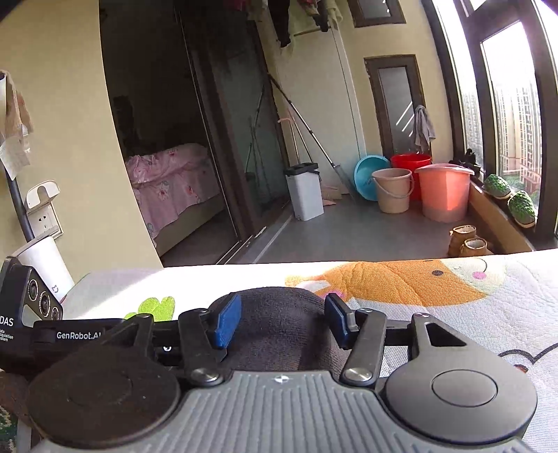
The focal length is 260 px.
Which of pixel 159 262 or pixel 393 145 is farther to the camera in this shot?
pixel 393 145

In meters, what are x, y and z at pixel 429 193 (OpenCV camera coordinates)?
(0.923, -0.274, 1.415)

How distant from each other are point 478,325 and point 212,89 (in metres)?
1.53

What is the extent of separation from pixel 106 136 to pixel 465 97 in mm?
2191

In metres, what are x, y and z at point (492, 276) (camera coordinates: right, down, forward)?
(0.237, 0.045, 0.216)

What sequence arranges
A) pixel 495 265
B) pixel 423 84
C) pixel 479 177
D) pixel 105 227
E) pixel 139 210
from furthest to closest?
pixel 423 84 > pixel 479 177 > pixel 139 210 > pixel 105 227 > pixel 495 265

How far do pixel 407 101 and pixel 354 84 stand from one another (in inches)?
17.98

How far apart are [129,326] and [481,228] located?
5.049 ft

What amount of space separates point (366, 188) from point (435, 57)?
128.0 centimetres

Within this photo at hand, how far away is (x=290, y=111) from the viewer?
6.504 ft

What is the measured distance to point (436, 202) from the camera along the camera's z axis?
138.7cm

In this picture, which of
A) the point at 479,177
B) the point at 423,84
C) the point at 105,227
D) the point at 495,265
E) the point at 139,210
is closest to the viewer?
the point at 495,265

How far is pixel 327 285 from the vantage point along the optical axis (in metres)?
0.29

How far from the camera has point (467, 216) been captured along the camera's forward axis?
1.30m

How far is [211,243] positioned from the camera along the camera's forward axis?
1.76 m

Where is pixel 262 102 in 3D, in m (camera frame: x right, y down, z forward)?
(-0.162, -1.146, 1.999)

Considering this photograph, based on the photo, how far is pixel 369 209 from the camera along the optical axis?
5.855ft

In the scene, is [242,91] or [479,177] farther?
[242,91]

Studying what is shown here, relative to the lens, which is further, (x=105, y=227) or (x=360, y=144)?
(x=360, y=144)

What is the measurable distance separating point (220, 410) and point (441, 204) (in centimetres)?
165.5

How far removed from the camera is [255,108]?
2004 millimetres

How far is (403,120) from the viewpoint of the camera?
5.847 ft

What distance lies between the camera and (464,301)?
0.20 metres
